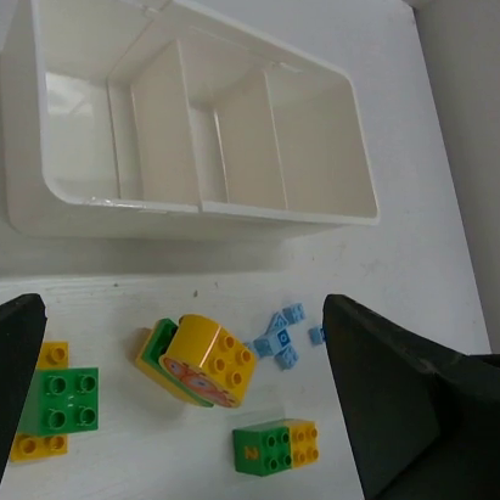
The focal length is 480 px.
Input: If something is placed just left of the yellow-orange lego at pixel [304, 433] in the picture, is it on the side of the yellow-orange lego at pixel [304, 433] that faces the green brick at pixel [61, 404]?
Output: Yes.
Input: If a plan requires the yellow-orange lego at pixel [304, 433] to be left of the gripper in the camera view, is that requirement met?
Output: No.
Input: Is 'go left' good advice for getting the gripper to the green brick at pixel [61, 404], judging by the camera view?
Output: Yes.
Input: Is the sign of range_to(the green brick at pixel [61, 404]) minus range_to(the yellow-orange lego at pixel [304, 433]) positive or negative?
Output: Negative.
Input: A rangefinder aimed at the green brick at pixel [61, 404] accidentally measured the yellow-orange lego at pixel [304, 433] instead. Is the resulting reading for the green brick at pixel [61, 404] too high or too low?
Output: Too high.
